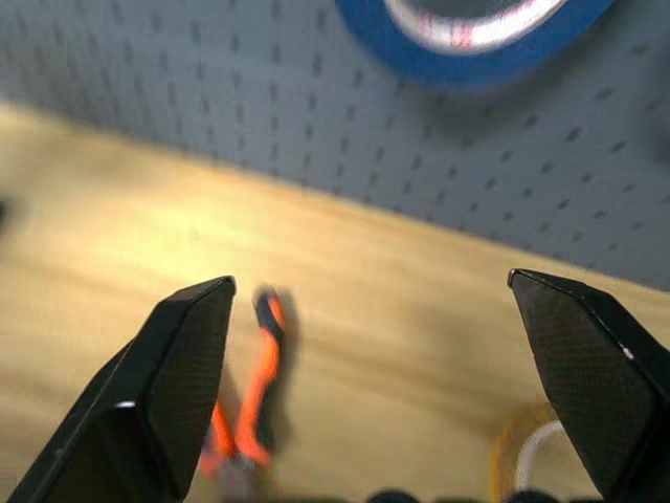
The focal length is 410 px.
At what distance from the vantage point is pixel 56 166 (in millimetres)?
301

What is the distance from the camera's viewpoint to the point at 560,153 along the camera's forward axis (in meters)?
0.231

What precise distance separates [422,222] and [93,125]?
0.866ft

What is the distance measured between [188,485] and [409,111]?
0.698 ft

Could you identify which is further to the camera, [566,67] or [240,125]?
[240,125]

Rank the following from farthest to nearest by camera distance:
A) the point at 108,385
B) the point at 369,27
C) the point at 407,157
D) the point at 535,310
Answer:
1. the point at 407,157
2. the point at 369,27
3. the point at 535,310
4. the point at 108,385

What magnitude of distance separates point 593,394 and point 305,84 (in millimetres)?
213

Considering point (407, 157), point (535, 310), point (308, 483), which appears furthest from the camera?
point (407, 157)

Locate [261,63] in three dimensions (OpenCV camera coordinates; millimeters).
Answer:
(-39, -107, 233)

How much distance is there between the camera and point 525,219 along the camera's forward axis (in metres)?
0.281

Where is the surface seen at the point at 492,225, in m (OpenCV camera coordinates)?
(0.116, -0.018, 0.294)

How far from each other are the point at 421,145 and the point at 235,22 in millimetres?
125

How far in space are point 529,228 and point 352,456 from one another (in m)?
0.191

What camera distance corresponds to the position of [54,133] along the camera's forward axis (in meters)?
0.317

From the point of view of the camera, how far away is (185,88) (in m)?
0.263

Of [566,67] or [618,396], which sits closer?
[618,396]

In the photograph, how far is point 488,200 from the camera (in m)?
0.275

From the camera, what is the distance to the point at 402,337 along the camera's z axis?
0.260 meters

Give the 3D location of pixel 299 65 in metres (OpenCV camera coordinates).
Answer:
(-0.017, -0.103, 0.227)

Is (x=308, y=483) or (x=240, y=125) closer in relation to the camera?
(x=308, y=483)

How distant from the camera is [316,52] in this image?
0.218 m

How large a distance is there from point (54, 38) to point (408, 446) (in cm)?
32.7

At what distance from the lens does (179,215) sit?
0.950 feet
